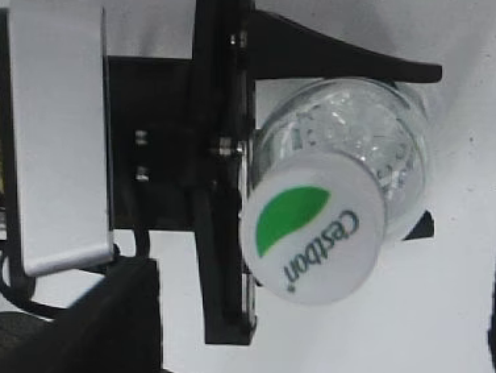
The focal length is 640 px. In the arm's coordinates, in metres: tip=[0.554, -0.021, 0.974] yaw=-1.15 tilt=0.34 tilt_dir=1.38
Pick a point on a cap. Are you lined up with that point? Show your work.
Cap: at (312, 227)
Spot straight below the gripper: (349, 269)
Gap right in the image ≈ -0.008 m
Gap up in the image ≈ 0.009 m
Image right, in the arm's axes = (cos(yaw), sin(yaw)) = (cos(-1.15), sin(-1.15)) = (0.408, -0.913)
Image up, in the arm's axes = (-sin(yaw), cos(yaw)) = (0.913, 0.408)
Move = gap right × image right + gap up × image up = -0.008 × (0.408, -0.913) + 0.009 × (0.913, 0.408) = (0.005, 0.011) m
Target = tip + move = (0.554, -0.021) + (0.005, 0.011) = (0.559, -0.010) m
Length of the move = √(0.005² + 0.011²) = 0.012 m
Lined up (within 0.02 m)? 0.012 < 0.02, so yes
